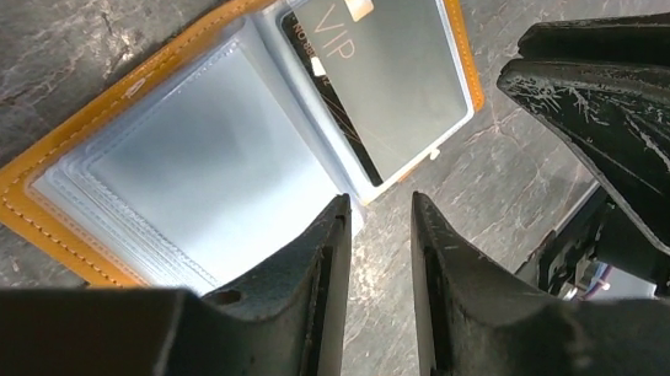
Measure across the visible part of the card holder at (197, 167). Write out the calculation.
True span ≈ 17.3 cm
Opposite edges: (61, 260), (458, 7)
Apparent span = √((458 − 61)² + (260 − 7)²) = 471 px
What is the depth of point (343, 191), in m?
0.182
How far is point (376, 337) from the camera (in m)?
0.252
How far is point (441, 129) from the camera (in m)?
0.204
